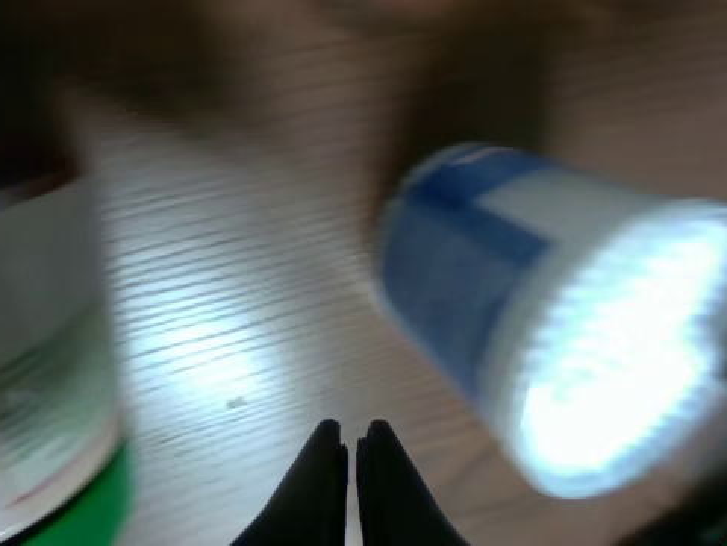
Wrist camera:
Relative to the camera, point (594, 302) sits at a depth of 105 mm.
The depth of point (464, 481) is 254 mm.
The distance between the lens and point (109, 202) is 125 mm.
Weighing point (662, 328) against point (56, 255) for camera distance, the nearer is point (56, 255).
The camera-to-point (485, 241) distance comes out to 122 mm.
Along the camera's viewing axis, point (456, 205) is 138 mm out.
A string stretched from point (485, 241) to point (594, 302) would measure 29 mm.
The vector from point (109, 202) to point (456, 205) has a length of 93 mm.
